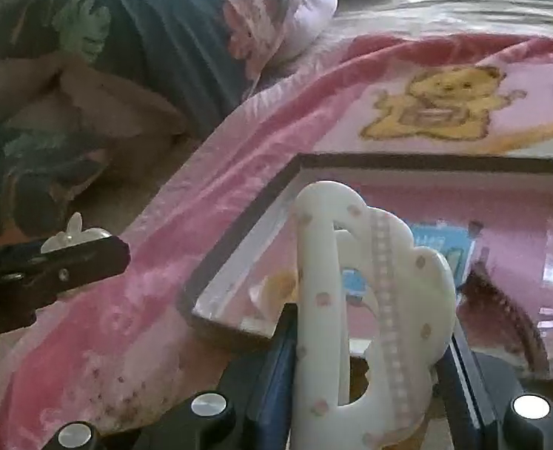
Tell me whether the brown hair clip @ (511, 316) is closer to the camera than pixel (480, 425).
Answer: no
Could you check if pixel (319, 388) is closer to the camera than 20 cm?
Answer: yes
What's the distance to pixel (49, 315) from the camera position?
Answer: roughly 45 cm
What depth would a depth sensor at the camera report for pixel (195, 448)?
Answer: roughly 7 cm
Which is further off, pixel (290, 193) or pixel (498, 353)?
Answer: pixel (290, 193)
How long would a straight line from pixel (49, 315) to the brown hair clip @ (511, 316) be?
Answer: roughly 45 cm
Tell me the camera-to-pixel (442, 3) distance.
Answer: roughly 99 cm
